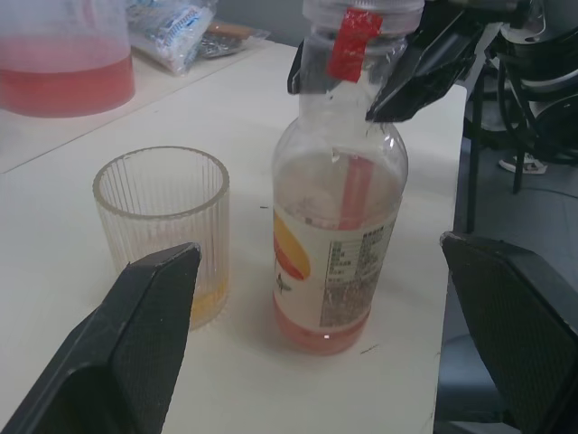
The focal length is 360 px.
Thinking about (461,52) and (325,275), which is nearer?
(461,52)

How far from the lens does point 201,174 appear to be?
209mm

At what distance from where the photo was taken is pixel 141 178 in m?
0.202

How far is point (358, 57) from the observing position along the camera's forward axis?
0.400 feet

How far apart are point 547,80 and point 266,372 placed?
0.280 metres

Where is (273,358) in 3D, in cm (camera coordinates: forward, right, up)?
(20.7, -0.9, -8.3)

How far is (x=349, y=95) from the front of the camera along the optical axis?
13.1cm

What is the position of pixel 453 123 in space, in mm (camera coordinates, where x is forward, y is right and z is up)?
(506, 237, 133)

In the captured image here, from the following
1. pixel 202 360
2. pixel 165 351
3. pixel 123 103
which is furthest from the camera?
pixel 123 103

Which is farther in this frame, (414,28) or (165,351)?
(414,28)

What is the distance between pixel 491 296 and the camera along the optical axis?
7.7cm

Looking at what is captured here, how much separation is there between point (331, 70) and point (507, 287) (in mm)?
91

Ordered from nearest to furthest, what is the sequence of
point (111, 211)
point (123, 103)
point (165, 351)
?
point (165, 351)
point (111, 211)
point (123, 103)

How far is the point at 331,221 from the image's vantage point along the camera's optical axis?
0.155m

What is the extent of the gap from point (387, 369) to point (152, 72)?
1.696ft

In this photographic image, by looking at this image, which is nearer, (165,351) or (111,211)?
(165,351)

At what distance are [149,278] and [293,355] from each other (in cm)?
16.0

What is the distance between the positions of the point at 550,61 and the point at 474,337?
25.6 centimetres

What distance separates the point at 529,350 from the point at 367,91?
9.7 centimetres

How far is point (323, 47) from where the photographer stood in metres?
0.124

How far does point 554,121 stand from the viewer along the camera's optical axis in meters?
0.277

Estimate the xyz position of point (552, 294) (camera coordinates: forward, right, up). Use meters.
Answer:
(0.064, 0.048, -0.014)

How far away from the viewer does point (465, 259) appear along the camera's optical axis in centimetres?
8.6
